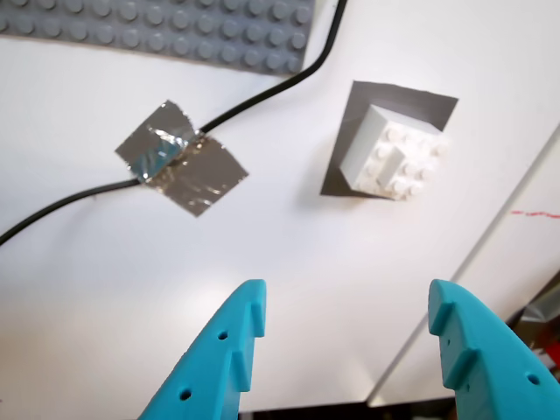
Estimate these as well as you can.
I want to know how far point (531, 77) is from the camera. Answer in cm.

Close to 13.4 centimeters.

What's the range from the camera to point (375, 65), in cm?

Maybe 12.1 centimeters.

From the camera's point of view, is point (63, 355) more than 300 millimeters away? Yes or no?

No.

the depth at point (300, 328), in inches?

8.9 inches.

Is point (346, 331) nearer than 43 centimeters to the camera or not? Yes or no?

Yes.

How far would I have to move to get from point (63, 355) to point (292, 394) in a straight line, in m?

About 0.186 meters.

